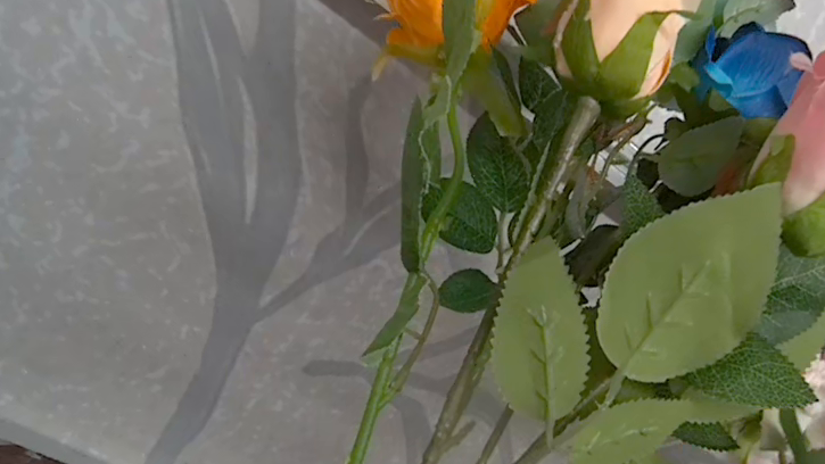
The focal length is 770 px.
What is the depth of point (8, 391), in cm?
55.1
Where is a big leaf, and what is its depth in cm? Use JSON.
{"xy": [694, 267], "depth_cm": 23.9}
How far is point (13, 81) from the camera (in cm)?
46.9
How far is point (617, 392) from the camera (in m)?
0.252
